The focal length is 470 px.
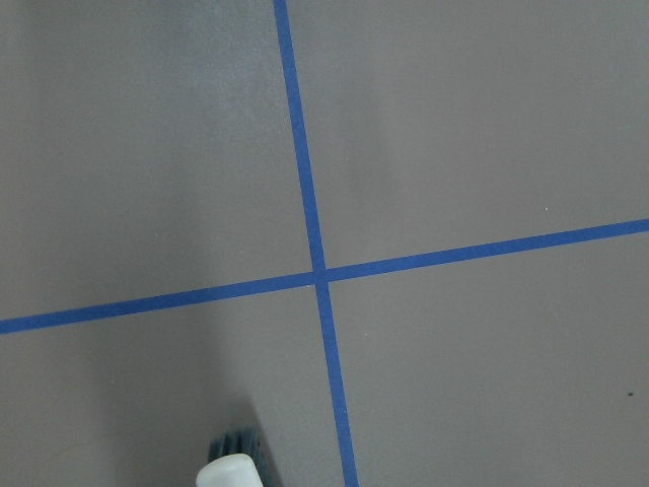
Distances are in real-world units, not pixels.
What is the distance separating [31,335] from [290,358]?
186mm

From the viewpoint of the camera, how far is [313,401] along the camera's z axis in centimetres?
34.9

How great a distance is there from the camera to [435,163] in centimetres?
36.3

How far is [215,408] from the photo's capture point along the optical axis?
344 millimetres

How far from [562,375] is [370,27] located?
309 millimetres

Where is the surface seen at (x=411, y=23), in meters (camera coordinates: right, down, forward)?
(0.067, -0.170, 0.366)

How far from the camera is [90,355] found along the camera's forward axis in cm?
33.9

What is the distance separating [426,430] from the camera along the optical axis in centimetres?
35.5

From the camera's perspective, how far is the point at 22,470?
0.332 meters

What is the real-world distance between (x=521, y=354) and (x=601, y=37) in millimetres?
263

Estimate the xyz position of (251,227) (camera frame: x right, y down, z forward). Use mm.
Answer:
(-55, -11, 351)

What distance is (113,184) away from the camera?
34.4 centimetres

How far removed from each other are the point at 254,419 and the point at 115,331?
12.0cm

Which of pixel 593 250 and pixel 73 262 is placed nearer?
pixel 73 262

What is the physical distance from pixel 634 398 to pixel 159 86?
17.24 inches

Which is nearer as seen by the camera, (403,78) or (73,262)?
(73,262)

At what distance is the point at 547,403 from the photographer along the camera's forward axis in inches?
14.28

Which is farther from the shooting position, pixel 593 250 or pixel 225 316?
pixel 593 250

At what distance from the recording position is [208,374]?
1.130 ft

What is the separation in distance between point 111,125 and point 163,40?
75 millimetres

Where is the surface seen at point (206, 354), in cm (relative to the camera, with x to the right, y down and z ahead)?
(-8.8, 8.3, 34.5)
